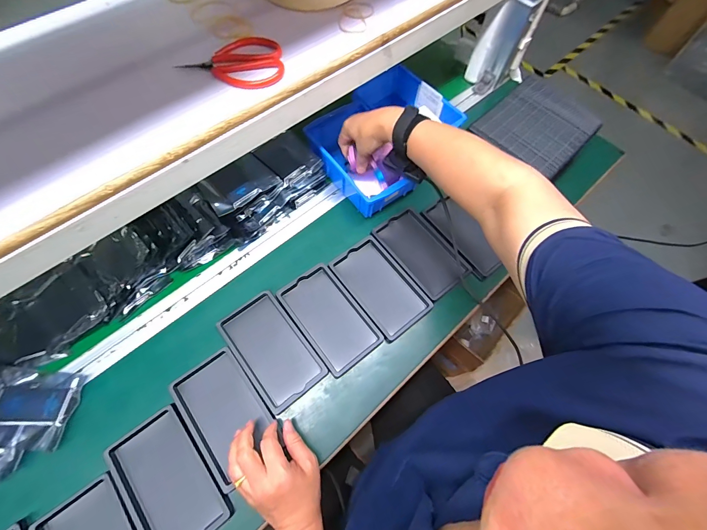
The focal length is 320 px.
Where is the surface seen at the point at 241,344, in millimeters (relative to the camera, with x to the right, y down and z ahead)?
(-170, 120, 487)

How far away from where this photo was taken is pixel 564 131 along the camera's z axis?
1.840 ft

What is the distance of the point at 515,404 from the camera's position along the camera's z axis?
0.26 metres

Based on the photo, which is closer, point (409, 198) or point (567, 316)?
point (567, 316)

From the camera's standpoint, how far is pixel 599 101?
72.60 inches

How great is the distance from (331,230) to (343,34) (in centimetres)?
28.2

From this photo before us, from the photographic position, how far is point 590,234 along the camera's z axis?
0.929 feet

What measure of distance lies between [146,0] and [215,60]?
17.0cm

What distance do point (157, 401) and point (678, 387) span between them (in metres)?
0.59

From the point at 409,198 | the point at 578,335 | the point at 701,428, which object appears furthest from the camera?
the point at 409,198

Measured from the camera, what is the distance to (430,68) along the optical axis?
81.7cm

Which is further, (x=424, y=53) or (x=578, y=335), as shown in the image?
(x=424, y=53)

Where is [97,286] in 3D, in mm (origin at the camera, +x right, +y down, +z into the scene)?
(-382, 32, 481)

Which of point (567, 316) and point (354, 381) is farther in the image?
point (354, 381)

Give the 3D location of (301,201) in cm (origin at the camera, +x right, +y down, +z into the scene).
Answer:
(-9.3, -11.4, 58.1)

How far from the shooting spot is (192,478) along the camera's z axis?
451mm

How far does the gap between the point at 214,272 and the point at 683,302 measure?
545 mm

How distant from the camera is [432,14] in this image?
1.535ft

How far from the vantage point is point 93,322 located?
18.70 inches

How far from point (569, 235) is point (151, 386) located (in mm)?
581

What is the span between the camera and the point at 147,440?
0.45 meters

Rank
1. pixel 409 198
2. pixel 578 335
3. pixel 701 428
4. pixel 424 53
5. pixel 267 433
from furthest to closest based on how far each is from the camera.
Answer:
pixel 424 53 → pixel 409 198 → pixel 267 433 → pixel 578 335 → pixel 701 428

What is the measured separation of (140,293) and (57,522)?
28.9cm
